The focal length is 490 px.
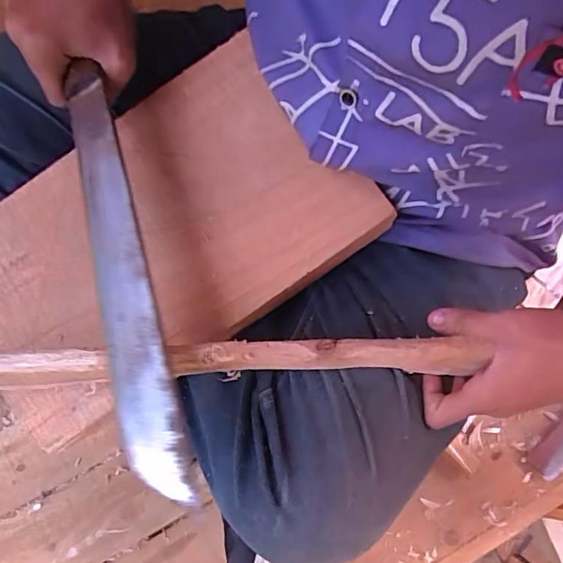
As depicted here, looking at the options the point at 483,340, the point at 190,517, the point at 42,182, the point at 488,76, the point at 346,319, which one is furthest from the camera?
the point at 190,517

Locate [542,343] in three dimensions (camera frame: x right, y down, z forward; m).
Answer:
(0.164, 0.041, 0.316)

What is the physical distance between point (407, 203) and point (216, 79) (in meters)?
0.187

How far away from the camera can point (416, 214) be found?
15.89 inches

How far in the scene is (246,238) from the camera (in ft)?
1.271

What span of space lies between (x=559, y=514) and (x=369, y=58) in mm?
507

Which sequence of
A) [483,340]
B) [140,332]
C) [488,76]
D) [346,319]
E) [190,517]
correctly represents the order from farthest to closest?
[190,517]
[346,319]
[483,340]
[140,332]
[488,76]

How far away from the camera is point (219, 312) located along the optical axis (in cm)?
36.6

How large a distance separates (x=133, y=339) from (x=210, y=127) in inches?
8.01

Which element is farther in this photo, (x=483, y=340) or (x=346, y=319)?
(x=346, y=319)

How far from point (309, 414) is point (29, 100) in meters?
0.354

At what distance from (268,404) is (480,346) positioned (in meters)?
0.148

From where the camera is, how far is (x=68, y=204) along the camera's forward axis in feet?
1.325

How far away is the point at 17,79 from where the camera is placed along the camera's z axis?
1.427ft

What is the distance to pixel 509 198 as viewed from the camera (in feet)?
1.238

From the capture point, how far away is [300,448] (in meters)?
0.311

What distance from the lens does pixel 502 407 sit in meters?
0.341

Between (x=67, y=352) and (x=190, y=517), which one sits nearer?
(x=67, y=352)

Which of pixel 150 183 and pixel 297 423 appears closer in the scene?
pixel 297 423

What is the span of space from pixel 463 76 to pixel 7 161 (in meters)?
0.371

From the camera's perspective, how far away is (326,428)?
31.9 centimetres

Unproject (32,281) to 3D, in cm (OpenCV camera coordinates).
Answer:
(-20.0, 0.1, 38.7)

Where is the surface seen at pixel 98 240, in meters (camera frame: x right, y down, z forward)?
(-0.123, -0.026, 0.329)
